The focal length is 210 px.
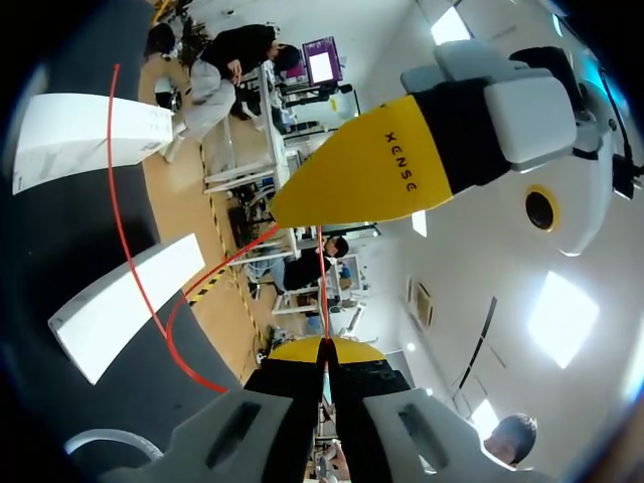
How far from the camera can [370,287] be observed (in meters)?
5.005

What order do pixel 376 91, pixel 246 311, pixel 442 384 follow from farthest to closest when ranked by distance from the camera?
pixel 376 91
pixel 442 384
pixel 246 311

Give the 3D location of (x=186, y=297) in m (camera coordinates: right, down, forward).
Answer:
(-1.002, 0.364, 1.241)

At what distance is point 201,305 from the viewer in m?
1.399

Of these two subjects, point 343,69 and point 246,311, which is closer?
point 246,311

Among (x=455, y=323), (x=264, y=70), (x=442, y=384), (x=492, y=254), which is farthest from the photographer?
(x=442, y=384)

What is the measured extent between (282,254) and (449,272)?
7.594 feet

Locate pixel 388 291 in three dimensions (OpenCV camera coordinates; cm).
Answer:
(152.4, 111.8, 503.7)

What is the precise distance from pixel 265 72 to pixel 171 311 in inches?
76.17

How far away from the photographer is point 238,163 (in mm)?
2575

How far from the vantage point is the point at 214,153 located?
6.132 ft

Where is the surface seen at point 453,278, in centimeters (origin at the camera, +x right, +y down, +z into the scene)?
(174.9, 44.5, 255.9)

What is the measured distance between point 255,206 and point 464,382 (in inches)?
155.42

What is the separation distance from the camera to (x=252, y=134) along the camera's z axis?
312.5 cm

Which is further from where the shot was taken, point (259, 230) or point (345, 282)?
point (345, 282)

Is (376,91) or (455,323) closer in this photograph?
(455,323)

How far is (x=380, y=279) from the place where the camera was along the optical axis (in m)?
4.991

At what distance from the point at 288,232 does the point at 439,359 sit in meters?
3.480

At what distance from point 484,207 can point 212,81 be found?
2568 millimetres

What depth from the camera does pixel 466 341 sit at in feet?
7.161

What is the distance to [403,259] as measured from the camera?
186.53 inches

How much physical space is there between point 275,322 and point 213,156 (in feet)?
7.869

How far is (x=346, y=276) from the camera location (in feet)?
15.836
